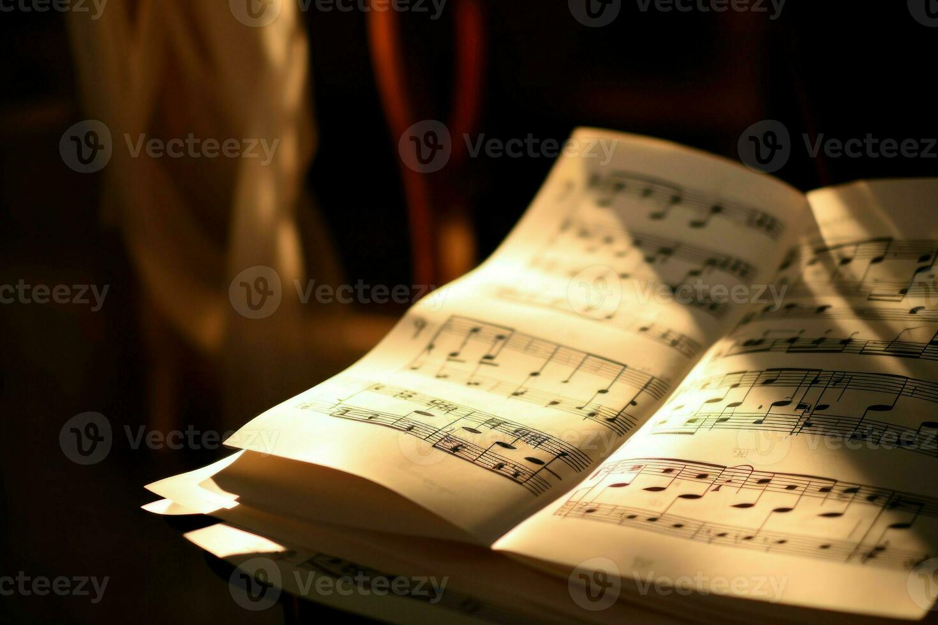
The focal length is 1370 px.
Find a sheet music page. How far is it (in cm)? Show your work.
Location: (552, 335)
Edge pixels: (345, 470), (772, 180)
Span in the image = √((772 - 345)² + (470 - 180)²) = 516 px
Physical span ≈ 24.0 cm
Distance from the camera = focal length × physical span / span in the image = 1370 × 24.0 / 516 = 63.7 cm
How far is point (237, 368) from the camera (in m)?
0.69
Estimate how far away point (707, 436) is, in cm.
54.7
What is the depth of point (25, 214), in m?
0.64
